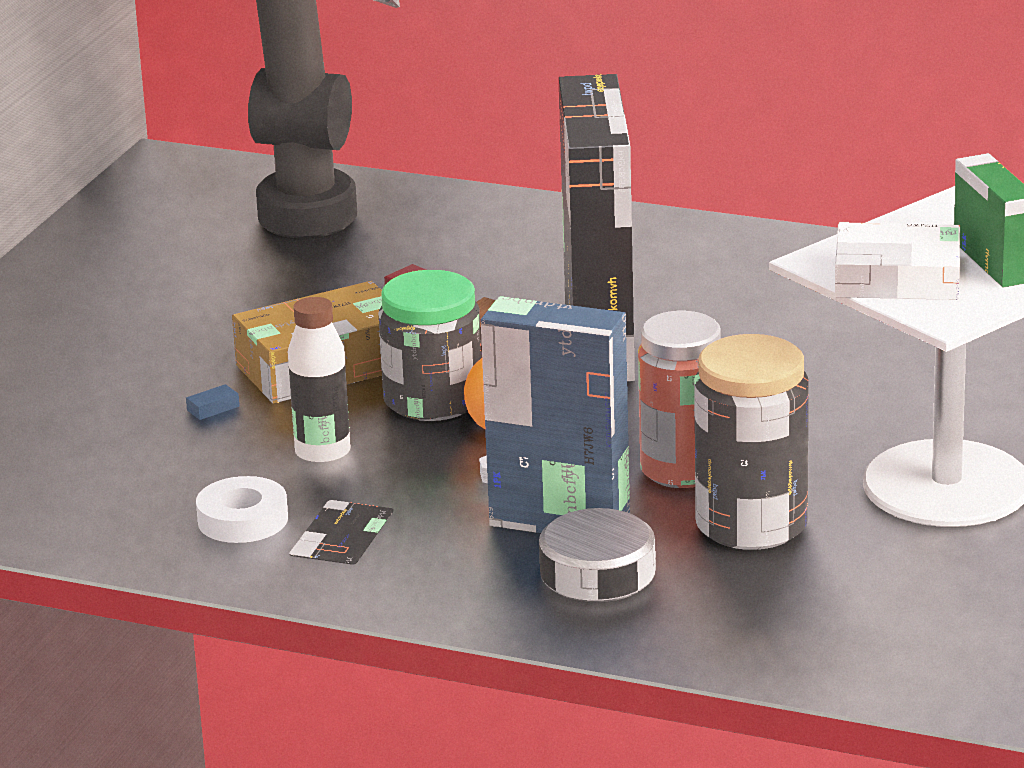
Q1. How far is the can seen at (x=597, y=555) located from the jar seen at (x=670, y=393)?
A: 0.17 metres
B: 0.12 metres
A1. A

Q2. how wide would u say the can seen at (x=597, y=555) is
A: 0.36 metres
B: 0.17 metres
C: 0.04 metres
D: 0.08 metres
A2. D

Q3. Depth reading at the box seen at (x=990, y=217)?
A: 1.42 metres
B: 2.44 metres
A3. B

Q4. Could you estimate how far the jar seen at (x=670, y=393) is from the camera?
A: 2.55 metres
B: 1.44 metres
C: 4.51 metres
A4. A

